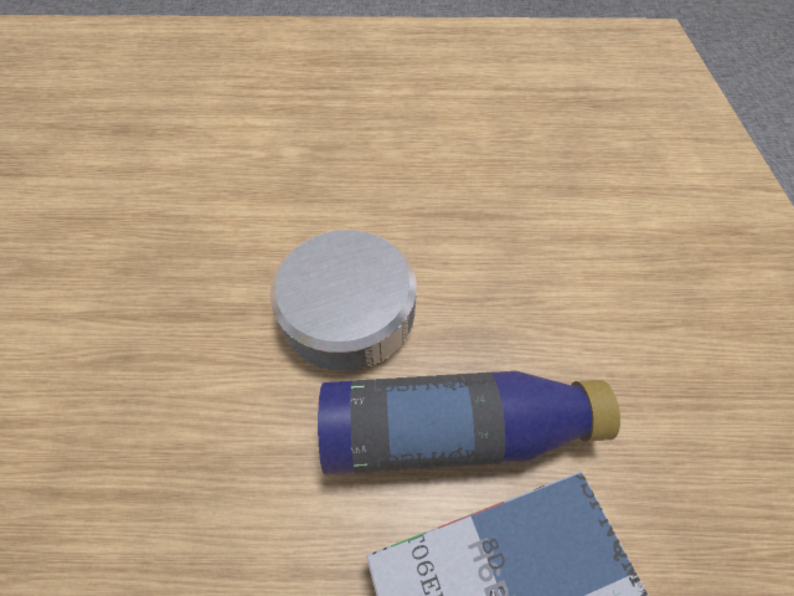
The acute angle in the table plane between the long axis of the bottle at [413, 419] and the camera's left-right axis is 4 degrees.
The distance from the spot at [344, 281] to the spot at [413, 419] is 9 cm.
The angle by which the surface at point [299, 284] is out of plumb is 90 degrees.
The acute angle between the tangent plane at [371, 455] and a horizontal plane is 54 degrees.
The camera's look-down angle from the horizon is 58 degrees.
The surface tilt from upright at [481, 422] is 68 degrees.
